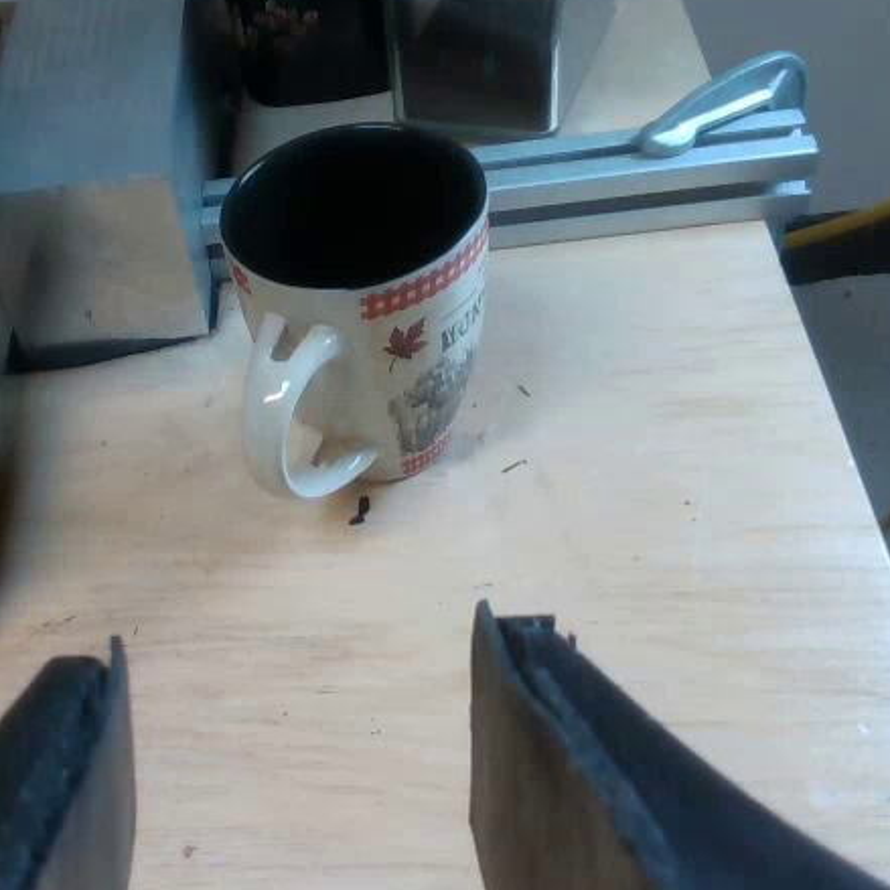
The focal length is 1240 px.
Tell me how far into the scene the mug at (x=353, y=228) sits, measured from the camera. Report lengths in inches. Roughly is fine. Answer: About 17in.
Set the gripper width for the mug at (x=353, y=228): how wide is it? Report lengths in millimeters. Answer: That'd be about 73mm.
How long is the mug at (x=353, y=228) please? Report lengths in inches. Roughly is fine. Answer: Best guess, 5in.
